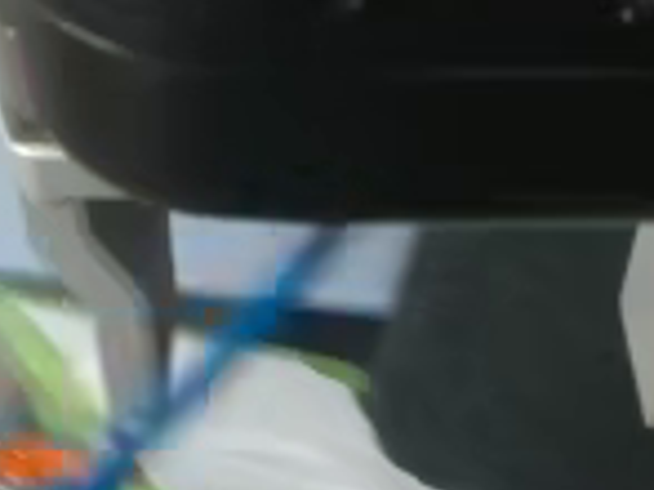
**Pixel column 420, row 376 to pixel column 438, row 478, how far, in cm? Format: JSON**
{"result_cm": 7.1}

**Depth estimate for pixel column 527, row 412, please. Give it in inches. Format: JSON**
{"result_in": 34.5}

